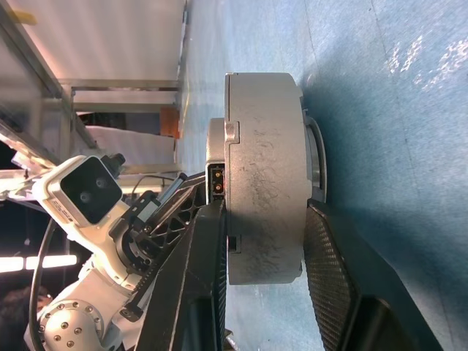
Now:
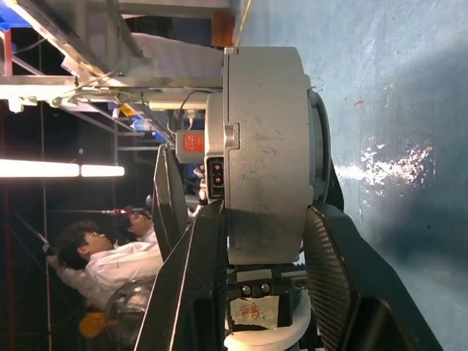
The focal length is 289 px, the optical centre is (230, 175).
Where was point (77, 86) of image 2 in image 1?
[26, 179]
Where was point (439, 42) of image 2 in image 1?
hidden
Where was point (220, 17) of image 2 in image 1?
[167, 111]
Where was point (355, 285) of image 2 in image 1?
on the gripper
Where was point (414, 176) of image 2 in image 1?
hidden
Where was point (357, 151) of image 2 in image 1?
hidden
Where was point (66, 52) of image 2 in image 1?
[17, 148]
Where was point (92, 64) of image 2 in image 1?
[43, 158]
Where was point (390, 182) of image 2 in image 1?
hidden
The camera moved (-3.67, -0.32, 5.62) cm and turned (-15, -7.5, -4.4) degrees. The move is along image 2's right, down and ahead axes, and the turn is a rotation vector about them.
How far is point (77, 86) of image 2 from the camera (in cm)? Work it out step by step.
In image 1: (26, 179)
Lens distortion: small
With the camera's turn undone = (26, 179) rotated by (15, 7.5, 4.4) degrees = (75, 91)
Shift in y = 91 - 86 = 5 px, too small to triangulate
Estimated depth ≈ 82.6 cm
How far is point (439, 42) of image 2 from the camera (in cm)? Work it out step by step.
In image 1: hidden, so can't triangulate
Estimated depth ≈ 12.3 cm
